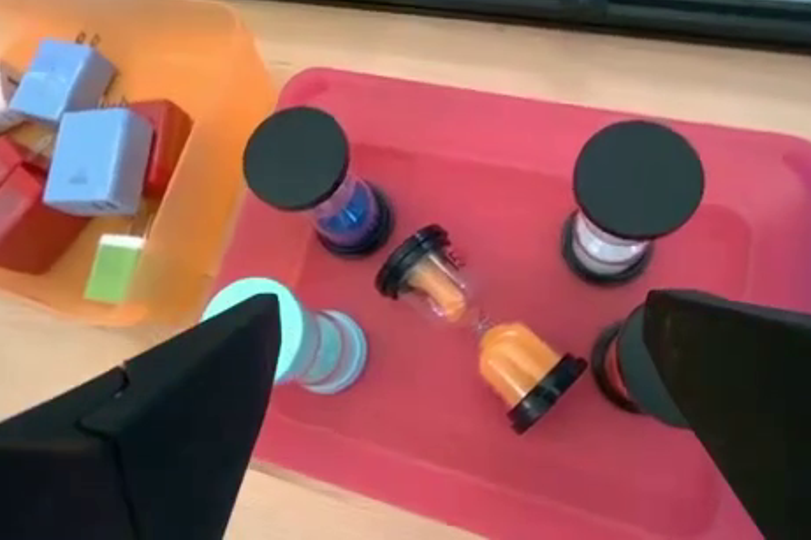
Camera view: the red tray at 771,171 left or right of the gripper?
=> Right!
How much more must the gripper move forward for its fingers to be level with the red tray at 771,171 in inches?
=> 6.1 inches along the approach axis.
